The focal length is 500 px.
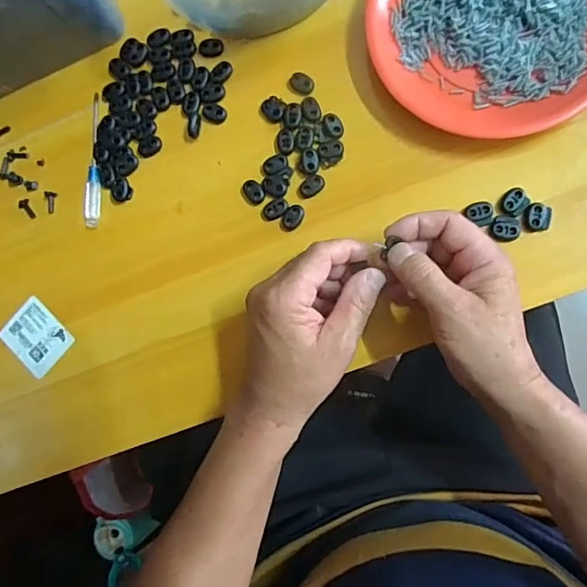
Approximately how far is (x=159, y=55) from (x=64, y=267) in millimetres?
206

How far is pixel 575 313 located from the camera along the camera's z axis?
90.6cm

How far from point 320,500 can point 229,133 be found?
0.336 metres

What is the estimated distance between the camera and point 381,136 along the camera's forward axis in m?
0.409

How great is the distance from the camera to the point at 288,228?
1.342ft

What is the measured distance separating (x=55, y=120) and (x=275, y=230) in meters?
0.240

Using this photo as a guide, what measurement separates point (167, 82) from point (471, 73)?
25.8 centimetres

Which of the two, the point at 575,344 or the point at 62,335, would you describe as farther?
the point at 575,344

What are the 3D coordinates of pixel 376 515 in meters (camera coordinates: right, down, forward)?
(0.074, 0.194, 0.443)

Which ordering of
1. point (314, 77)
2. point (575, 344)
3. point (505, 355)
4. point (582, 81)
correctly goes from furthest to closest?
point (575, 344), point (314, 77), point (582, 81), point (505, 355)

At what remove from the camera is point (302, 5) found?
401mm

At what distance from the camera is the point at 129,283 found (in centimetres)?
44.0

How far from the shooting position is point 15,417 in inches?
17.61

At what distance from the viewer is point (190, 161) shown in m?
0.433

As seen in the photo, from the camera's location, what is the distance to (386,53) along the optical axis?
0.387 meters

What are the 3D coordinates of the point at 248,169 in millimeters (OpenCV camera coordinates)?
(-38, -107, 420)

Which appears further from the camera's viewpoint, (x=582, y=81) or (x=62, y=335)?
(x=62, y=335)

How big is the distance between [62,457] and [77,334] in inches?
4.12

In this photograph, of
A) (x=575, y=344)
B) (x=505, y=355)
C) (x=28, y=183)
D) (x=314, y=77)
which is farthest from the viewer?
(x=575, y=344)

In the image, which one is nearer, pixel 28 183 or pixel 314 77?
pixel 314 77

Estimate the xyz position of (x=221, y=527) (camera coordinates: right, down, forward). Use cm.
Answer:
(-4.6, 15.2, 33.1)

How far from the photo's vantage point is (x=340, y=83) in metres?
0.410

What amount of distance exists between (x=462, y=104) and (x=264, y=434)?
294mm
